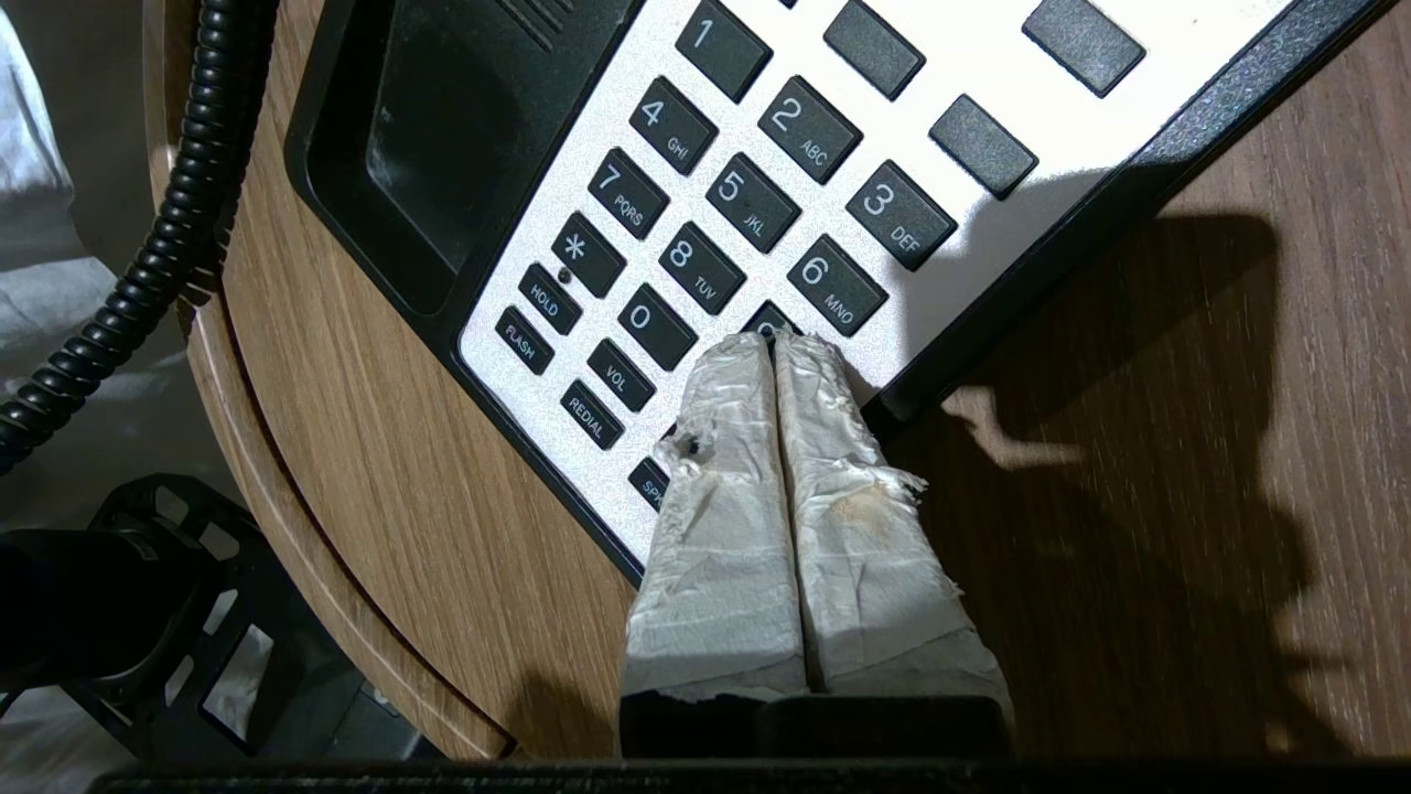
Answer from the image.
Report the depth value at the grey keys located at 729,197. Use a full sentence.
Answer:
Relative to the camera, the grey keys located at 729,197 sits at a depth of 12.0 centimeters.
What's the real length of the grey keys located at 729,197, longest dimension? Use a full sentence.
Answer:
In the real world, the longest dimension of the grey keys located at 729,197 is about 1.5 centimeters.
